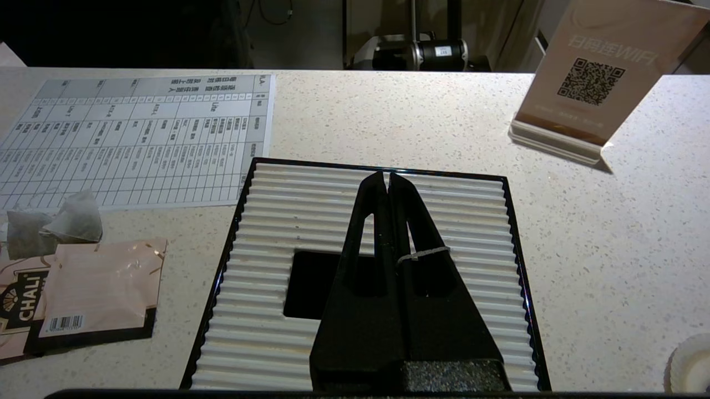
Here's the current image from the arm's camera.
closer: point (x=517, y=141) or point (x=215, y=348) ... Point (x=215, y=348).
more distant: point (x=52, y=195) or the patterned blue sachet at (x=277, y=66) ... Not in the image.
